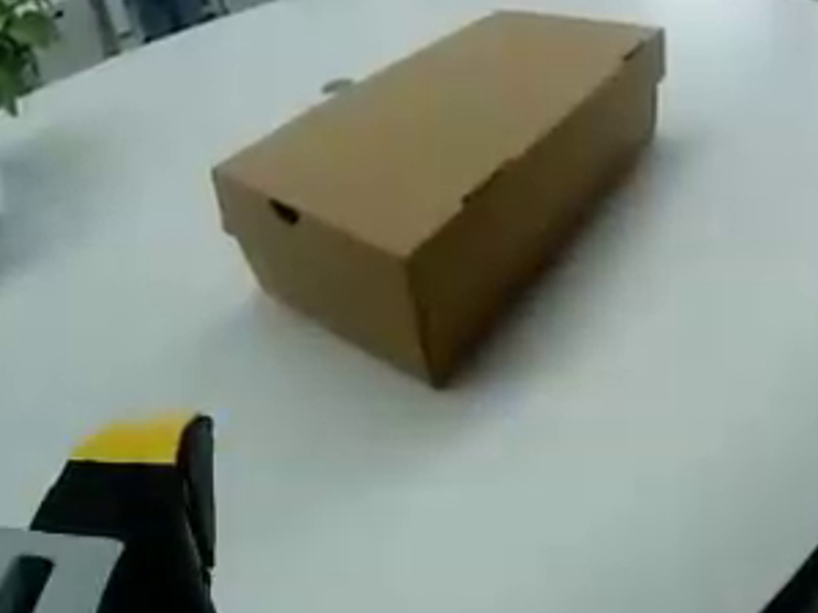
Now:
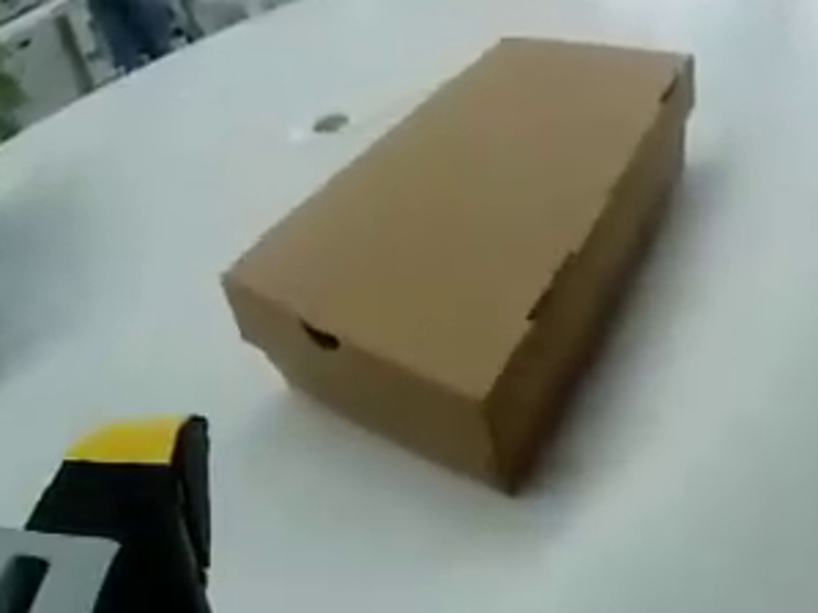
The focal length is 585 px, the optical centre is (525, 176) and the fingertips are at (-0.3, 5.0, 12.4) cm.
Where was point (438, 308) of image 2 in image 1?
[388, 193]
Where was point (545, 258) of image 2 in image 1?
[487, 160]
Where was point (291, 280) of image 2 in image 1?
[270, 176]
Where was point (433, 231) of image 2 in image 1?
[398, 140]
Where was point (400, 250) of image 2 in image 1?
[367, 153]
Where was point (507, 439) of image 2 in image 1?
[437, 324]
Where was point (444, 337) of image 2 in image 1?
[385, 213]
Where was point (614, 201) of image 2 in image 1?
[563, 127]
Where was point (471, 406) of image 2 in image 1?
[397, 266]
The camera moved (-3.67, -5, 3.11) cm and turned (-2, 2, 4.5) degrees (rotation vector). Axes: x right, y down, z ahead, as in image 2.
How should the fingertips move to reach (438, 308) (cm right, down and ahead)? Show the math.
In image 1: (388, 193)
Lens distortion: small
With the camera's turn undone = (388, 193) rotated by (2, -2, -4.5) degrees = (367, 184)
Parallax in y = 184 - 308 = -124 px
Pixels from centre = 184 - 176 = 8 px
Depth = (focal length · move down - pixels from centre · move ahead) / parallax = (585 · (-5) - 8 · 3.11) / (-124) = (-2925 - 24.88) / (-124) = -2949.88 / (-124) = 23.8 cm
Right of the camera ≈ -3.6 cm
Down from the camera ≈ 5.5 cm
Offset = (right, down, depth) - fingertips = (-3.6, 5.5, 23.8) - (-0.3, 5.0, 12.4) = (-3.3, 0.5, 11.4) cm
Between the fingers? no
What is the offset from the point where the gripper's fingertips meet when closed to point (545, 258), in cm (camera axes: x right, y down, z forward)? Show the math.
In image 1: (487, 160)
Lens distortion: small
With the camera's turn undone = (487, 160) rotated by (2, -2, -4.5) degrees = (464, 143)
Parallax in y = 143 - 258 = -115 px
Pixels from centre = 143 - 176 = -33 px
Depth = (focal length · move down - pixels from centre · move ahead) / parallax = (585 · (-5) - (-33) · 3.11) / (-115) = (-2925 - (-102.63)) / (-115) = -2822.37 / (-115) = 24.5 cm
Right of the camera = (x - centre x) · depth / focal length = (545 - 525) · 24.5 / 585 = 0.8 cm
Down from the camera = (y - centre y) · depth / focal length = (258 - 176) · 24.5 / 585 = 3.4 cm
Offset = (right, down, depth) - fingertips = (0.8, 3.4, 24.5) - (-0.3, 5.0, 12.4) = (1.1, -1.6, 12.1) cm
Between the fingers? no
